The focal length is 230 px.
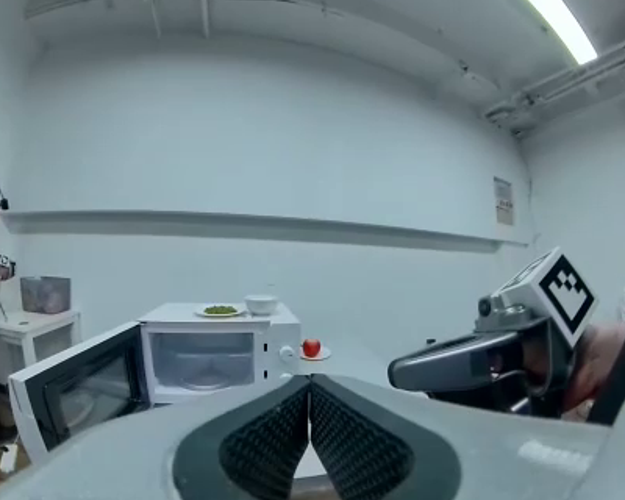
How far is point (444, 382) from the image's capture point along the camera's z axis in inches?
5.88

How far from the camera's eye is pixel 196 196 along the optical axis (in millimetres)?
1495

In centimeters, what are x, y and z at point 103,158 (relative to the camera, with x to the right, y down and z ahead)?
(-149.0, -67.3, 131.8)

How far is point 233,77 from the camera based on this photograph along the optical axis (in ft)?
5.19

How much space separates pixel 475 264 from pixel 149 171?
10.305ft

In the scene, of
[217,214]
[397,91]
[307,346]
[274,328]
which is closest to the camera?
[274,328]

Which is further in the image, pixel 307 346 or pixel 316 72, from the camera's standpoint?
pixel 316 72

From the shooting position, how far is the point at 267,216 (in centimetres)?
162.4

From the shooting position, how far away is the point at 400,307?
202.2 cm

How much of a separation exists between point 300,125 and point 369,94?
0.78 metres

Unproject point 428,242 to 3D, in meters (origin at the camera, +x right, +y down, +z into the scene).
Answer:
(1.107, -0.073, 2.119)

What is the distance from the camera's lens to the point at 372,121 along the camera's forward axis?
1.90 m

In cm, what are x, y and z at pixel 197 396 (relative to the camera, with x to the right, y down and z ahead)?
(-30.6, 38.7, 52.8)

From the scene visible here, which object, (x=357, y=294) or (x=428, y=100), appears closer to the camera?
(x=357, y=294)

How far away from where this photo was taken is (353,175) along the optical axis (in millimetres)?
1817

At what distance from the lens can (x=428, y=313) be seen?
2114 mm

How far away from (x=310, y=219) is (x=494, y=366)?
161.4cm

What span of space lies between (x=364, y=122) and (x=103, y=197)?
6.885 ft

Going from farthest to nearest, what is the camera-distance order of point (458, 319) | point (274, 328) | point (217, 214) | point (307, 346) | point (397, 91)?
point (458, 319) > point (397, 91) > point (217, 214) > point (307, 346) > point (274, 328)

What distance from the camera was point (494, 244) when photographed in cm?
240.4

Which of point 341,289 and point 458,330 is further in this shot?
point 458,330

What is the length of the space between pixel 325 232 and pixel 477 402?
1.71m

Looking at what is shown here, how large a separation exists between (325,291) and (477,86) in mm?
2764
